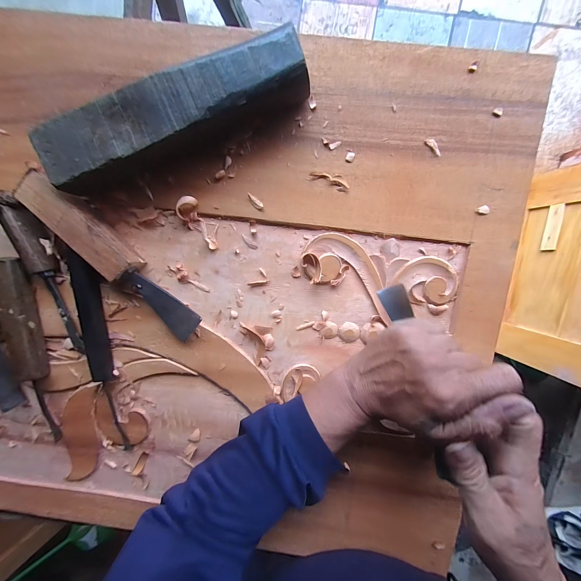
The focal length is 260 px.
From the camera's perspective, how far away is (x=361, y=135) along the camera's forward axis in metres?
0.26

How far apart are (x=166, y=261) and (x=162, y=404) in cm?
17.4

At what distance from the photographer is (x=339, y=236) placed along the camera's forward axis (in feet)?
0.91

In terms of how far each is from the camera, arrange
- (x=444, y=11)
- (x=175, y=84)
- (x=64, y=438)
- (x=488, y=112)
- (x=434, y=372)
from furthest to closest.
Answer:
(x=444, y=11) > (x=64, y=438) > (x=488, y=112) > (x=175, y=84) > (x=434, y=372)

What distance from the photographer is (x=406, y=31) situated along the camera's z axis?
1018mm

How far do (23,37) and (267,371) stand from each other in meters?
0.44

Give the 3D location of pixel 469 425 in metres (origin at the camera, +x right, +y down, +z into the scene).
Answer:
(0.130, 0.098, 0.188)

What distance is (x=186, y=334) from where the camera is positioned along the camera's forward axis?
0.29 m

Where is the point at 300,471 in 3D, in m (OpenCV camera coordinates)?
(0.009, 0.170, 0.242)

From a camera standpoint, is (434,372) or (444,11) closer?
(434,372)

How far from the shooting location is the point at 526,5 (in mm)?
981

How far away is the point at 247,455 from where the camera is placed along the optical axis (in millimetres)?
259

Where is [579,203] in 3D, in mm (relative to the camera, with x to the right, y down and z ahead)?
(917, -274, 817)

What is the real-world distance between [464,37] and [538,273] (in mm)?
954

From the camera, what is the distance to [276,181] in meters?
0.27

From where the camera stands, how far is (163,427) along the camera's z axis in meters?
0.32

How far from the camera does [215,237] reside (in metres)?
0.29

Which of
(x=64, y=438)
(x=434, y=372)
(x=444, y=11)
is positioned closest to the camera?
(x=434, y=372)

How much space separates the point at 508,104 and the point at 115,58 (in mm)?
396

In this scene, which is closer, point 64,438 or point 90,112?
point 90,112

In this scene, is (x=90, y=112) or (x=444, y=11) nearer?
(x=90, y=112)

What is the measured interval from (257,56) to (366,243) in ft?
0.64

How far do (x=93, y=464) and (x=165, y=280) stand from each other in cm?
25.4
